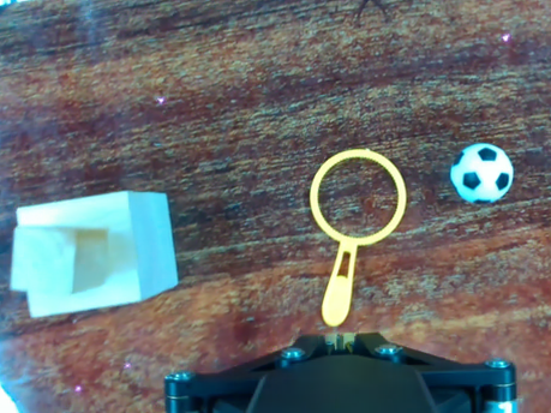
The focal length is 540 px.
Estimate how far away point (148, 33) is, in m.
0.34
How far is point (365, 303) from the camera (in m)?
0.33
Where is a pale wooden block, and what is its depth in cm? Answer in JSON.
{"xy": [125, 267], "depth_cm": 27.6}
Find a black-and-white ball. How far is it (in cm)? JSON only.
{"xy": [481, 167], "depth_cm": 29.7}
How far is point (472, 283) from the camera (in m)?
0.33
